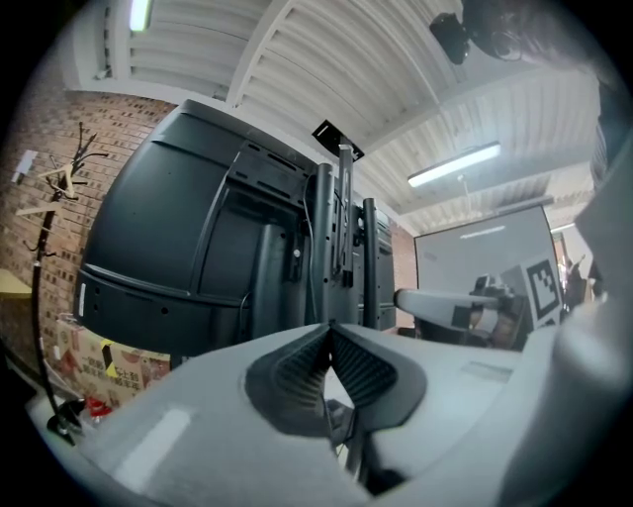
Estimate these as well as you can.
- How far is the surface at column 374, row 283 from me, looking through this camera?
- The camera sees the surface at column 374, row 283 at a depth of 0.420 meters.
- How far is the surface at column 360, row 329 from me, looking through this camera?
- The camera sees the surface at column 360, row 329 at a depth of 0.098 meters.
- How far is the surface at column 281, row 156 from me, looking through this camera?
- The camera sees the surface at column 281, row 156 at a depth of 0.448 meters.
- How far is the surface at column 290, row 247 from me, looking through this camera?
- The camera sees the surface at column 290, row 247 at a depth of 0.360 meters.
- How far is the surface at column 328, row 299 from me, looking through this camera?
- The camera sees the surface at column 328, row 299 at a depth of 0.286 meters.
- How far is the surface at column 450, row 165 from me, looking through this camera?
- The camera sees the surface at column 450, row 165 at a depth of 1.149 meters.
